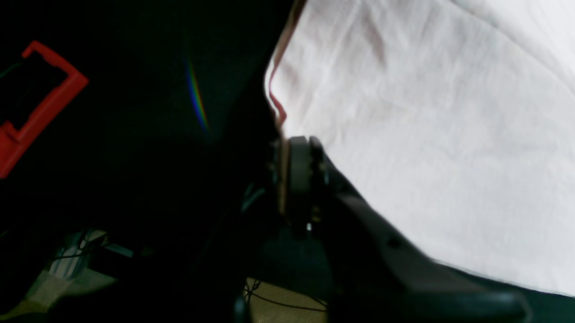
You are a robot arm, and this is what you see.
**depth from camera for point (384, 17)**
5.7 inches

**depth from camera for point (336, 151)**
5.7 inches

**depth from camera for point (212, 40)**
5.0 inches

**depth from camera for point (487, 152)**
6.6 inches

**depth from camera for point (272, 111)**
5.5 inches

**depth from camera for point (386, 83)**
5.8 inches

